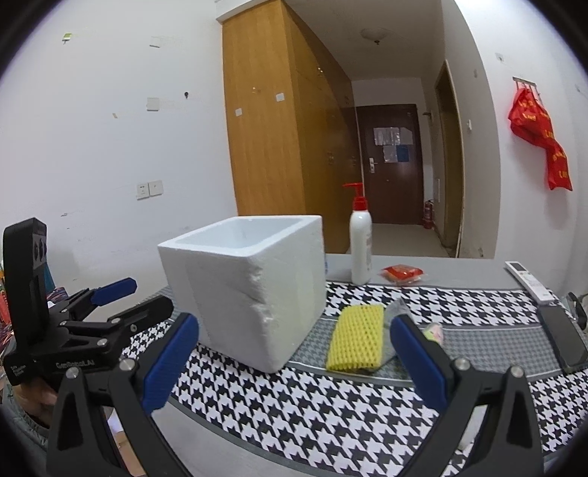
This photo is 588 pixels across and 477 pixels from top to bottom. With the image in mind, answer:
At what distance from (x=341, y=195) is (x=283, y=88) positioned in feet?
4.39

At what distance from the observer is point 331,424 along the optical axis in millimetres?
171

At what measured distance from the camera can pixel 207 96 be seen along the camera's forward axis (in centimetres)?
139.2

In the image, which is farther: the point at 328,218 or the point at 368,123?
the point at 368,123

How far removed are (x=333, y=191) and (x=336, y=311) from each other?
1.91 m

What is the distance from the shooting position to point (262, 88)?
4.632 feet

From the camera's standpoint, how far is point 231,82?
148.6cm

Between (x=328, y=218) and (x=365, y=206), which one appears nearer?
(x=365, y=206)

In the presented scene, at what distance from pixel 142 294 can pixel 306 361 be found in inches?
46.82

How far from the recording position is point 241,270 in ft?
0.69

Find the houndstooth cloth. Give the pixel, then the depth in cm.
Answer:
(312, 406), 19.7 cm

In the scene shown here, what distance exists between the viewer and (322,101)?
6.162ft

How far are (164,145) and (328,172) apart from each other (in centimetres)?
140.7

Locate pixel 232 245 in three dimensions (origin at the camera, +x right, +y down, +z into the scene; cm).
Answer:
(-10.7, 1.1, 39.7)

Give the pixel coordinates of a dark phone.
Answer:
[564,338]

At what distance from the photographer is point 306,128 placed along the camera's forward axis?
1.55 metres

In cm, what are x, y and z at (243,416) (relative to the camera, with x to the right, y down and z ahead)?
(-5.4, 18.9, 18.8)

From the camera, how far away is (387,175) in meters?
3.52

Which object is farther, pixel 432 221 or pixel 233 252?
pixel 432 221
